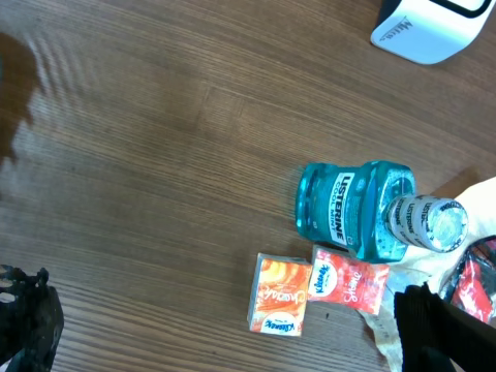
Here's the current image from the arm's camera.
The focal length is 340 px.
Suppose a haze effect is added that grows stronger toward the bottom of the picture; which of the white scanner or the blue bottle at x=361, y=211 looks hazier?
the blue bottle
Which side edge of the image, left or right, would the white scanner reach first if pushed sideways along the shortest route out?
right
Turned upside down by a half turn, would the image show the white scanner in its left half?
yes
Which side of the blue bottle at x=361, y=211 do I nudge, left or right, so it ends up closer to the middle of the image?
right
